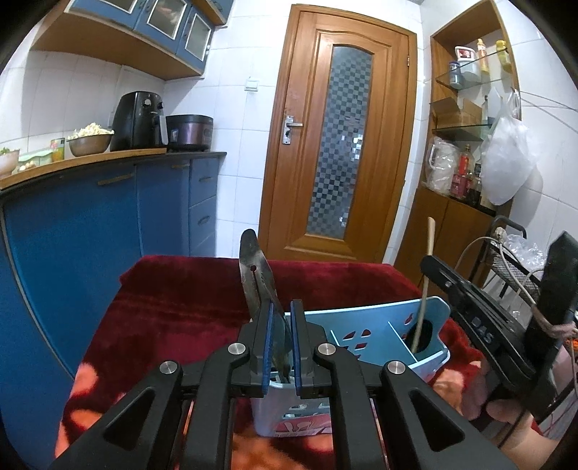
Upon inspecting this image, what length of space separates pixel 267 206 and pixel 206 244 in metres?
0.447

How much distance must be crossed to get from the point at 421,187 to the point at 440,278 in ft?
3.901

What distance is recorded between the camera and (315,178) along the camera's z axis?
1.290m

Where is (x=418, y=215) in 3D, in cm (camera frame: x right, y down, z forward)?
(75.0, -17.8, 107.6)

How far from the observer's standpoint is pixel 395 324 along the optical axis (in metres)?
0.189

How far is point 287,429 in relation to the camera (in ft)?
0.436

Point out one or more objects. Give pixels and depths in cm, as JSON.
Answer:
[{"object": "light blue utensil caddy", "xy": [371, 319], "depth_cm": 17.7}, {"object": "flat metal utensil", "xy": [253, 274], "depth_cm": 13.4}, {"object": "wooden door", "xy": [339, 137], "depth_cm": 118.0}, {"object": "red cloth", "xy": [180, 300], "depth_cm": 29.7}]

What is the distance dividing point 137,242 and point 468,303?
819 millimetres

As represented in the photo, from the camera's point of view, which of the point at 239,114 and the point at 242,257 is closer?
the point at 242,257

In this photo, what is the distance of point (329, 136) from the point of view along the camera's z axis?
1183 mm

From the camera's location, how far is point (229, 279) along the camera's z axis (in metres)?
0.370

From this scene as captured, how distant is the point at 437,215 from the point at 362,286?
792 mm

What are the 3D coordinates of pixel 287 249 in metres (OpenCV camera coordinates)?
(0.021, 0.011, 1.468)

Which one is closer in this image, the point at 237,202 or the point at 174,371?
the point at 174,371

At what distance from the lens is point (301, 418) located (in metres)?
0.121

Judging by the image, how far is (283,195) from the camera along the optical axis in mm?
1343

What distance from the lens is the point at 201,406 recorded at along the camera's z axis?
0.048 meters

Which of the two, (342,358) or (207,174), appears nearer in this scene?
(342,358)
